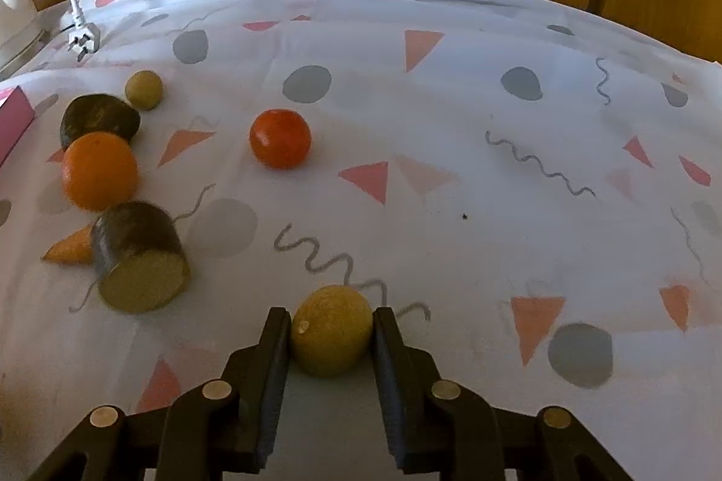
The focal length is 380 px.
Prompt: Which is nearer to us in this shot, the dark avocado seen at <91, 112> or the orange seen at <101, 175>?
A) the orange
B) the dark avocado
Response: A)

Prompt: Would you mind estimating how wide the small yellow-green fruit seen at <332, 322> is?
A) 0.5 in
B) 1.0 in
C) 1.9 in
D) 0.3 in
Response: B)

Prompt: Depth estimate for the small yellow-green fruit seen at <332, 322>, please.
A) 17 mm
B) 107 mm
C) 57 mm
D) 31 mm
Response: B)

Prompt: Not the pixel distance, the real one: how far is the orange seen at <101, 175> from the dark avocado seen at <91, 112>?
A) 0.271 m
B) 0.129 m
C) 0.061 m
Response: C)

